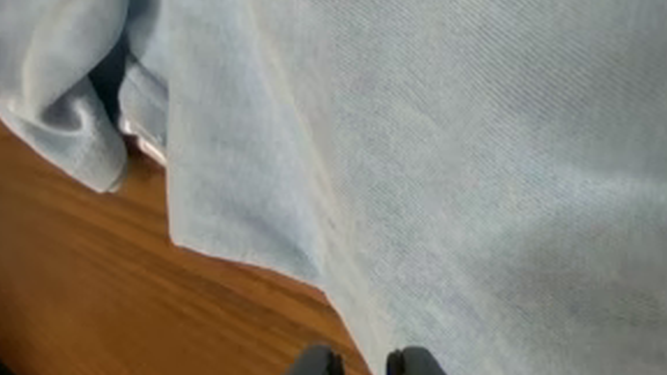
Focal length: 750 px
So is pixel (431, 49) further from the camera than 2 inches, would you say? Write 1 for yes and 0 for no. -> 1
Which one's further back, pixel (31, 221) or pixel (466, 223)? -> pixel (31, 221)
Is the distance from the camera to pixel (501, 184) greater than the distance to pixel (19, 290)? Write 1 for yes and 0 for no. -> 0
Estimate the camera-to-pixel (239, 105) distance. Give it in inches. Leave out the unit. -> 7.4
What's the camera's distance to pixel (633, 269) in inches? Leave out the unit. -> 4.8
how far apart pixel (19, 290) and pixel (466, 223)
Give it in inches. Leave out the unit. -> 13.0
